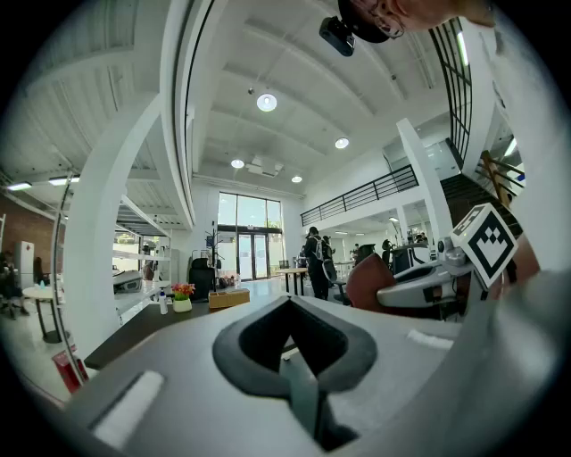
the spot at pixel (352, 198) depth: 15.9 ft
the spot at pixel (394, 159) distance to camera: 11.2 ft
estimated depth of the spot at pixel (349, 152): 15.5 ft
